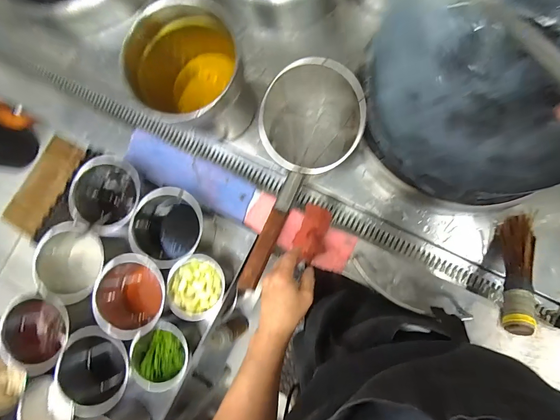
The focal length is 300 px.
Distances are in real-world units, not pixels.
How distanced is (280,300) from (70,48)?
1.105m

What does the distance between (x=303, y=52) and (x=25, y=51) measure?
2.866ft

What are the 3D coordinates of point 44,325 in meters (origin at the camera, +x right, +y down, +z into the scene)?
(-0.549, 0.273, 0.735)

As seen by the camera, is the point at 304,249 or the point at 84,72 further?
the point at 84,72

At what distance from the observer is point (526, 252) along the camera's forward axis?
575 millimetres

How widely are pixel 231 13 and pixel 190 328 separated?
758mm

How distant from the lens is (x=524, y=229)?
1.953 ft

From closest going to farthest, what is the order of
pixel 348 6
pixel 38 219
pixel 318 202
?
pixel 318 202 < pixel 348 6 < pixel 38 219

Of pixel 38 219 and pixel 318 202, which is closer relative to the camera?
pixel 318 202

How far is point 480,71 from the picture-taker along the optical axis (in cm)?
60.2

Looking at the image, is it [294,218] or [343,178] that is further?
[343,178]

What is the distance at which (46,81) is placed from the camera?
3.127 feet

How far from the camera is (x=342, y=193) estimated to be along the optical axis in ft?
2.417

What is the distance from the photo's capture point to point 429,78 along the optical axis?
504 mm

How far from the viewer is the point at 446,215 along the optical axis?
2.209 feet

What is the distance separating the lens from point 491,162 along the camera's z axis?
49.3 cm

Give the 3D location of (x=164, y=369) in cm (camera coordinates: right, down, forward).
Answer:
(-24.4, 34.2, 64.5)

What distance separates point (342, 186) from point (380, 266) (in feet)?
0.728

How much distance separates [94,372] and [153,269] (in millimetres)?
314

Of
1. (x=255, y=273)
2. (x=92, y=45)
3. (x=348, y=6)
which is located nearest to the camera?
(x=255, y=273)

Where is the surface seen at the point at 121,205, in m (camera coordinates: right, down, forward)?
(-0.383, -0.008, 0.763)

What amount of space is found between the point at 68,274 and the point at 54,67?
69.2 cm

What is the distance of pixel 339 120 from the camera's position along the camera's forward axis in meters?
0.696
